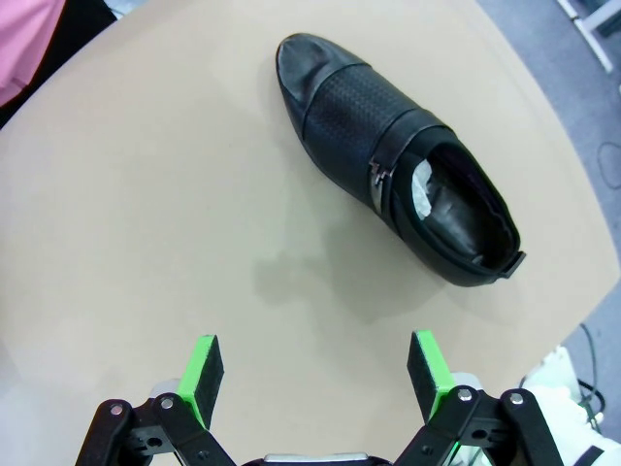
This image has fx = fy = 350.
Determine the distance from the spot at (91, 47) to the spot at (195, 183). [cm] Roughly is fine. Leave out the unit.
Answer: 22
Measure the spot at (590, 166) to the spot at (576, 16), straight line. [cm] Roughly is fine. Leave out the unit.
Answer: 85
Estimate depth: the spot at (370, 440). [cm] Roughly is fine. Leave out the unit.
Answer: 32
